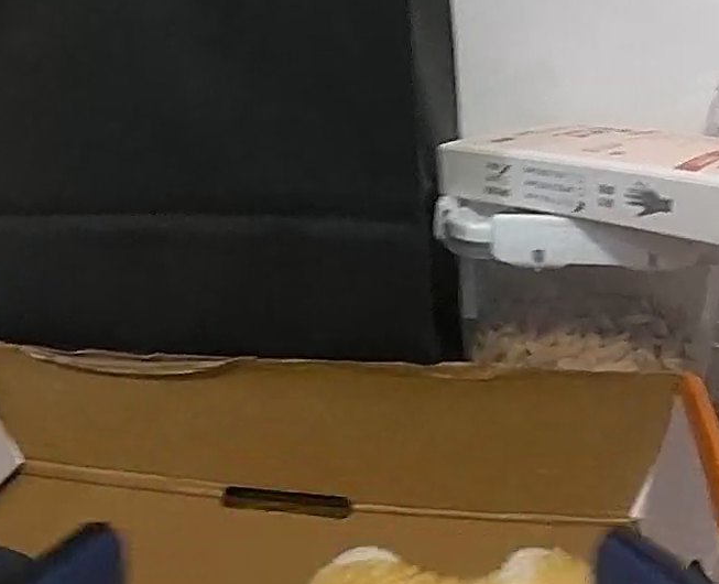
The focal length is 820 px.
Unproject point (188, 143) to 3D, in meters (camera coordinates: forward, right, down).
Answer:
(0.315, -0.067, -0.059)

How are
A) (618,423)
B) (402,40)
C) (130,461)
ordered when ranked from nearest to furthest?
(402,40), (618,423), (130,461)

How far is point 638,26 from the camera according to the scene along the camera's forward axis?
36.4 cm

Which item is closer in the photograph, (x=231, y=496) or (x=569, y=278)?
(x=569, y=278)

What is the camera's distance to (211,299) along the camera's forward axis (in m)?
0.332

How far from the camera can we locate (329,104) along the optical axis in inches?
11.49

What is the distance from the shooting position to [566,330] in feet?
1.047

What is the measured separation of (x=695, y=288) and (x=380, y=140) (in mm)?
130

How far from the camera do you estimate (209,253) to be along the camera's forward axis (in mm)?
326

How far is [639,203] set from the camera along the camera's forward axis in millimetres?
261

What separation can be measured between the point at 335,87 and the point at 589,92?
0.503 feet

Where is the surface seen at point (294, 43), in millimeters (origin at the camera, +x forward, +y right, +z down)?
(288, -24, -90)

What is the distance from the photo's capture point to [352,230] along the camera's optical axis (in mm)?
305

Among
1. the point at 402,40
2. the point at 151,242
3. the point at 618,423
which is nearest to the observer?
the point at 402,40

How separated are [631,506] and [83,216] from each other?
0.260 metres

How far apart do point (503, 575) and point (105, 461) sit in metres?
0.216

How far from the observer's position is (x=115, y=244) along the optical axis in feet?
1.104

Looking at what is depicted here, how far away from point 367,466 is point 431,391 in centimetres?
4.5

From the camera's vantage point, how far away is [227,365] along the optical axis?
1.073ft

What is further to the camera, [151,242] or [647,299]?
[151,242]

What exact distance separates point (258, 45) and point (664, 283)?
0.582 feet

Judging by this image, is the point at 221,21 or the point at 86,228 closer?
the point at 221,21

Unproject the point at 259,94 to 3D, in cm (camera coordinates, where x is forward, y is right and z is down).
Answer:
(30.0, -3.7, -7.4)
